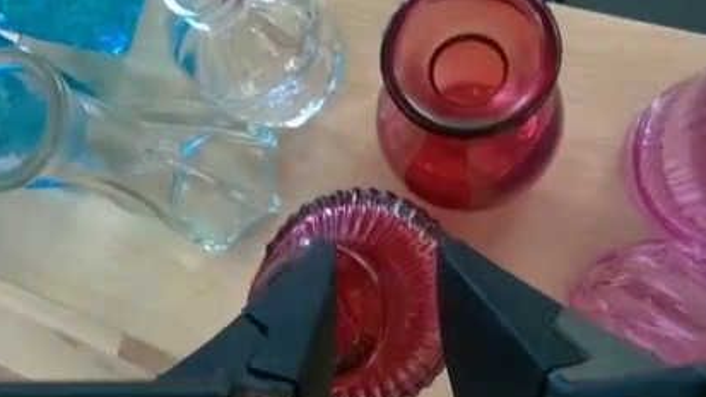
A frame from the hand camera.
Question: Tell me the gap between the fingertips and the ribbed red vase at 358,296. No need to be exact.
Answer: 1cm

